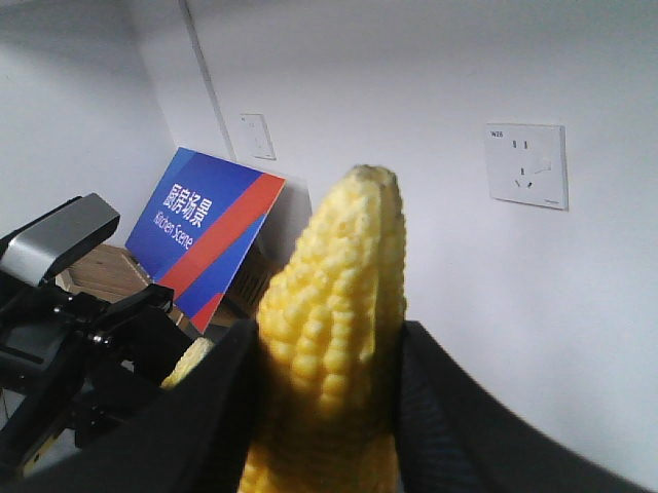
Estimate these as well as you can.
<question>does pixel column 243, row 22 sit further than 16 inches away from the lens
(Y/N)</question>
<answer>Y.</answer>
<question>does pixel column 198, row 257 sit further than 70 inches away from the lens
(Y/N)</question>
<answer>N.</answer>
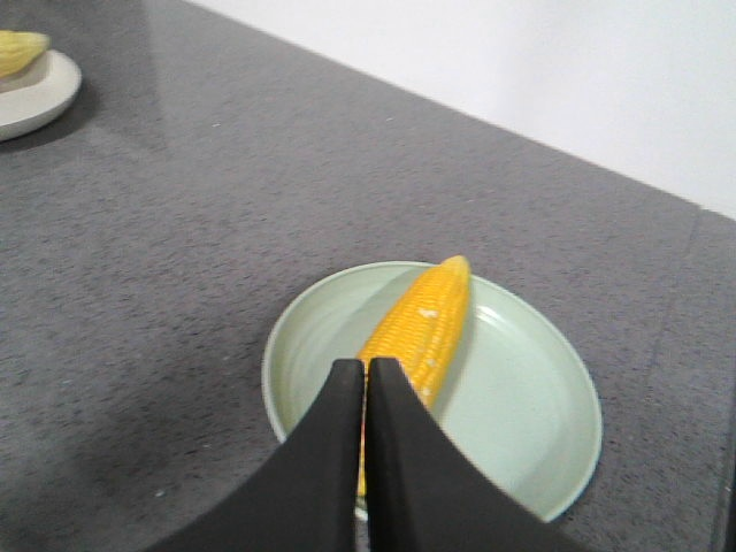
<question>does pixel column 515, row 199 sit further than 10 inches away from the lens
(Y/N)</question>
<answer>Y.</answer>
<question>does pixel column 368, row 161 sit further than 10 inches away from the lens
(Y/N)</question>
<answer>Y.</answer>
